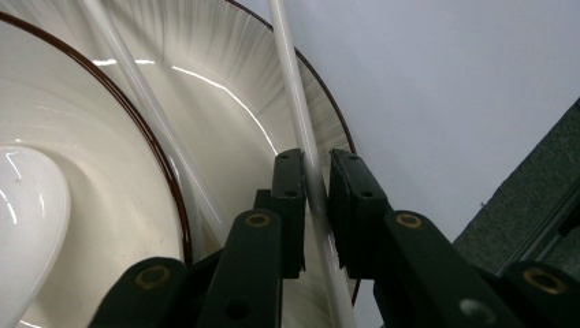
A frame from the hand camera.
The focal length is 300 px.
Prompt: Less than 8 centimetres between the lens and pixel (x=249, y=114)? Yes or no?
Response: No.

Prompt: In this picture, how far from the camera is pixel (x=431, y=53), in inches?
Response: About 6.3 inches.

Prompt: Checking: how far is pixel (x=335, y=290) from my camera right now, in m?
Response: It's 0.094 metres away.

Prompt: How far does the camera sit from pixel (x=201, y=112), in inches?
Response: 5.3 inches or so.

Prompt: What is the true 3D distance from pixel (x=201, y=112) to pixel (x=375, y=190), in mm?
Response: About 89 millimetres apart.

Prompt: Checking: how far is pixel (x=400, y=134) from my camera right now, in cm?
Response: Roughly 15.4 centimetres.

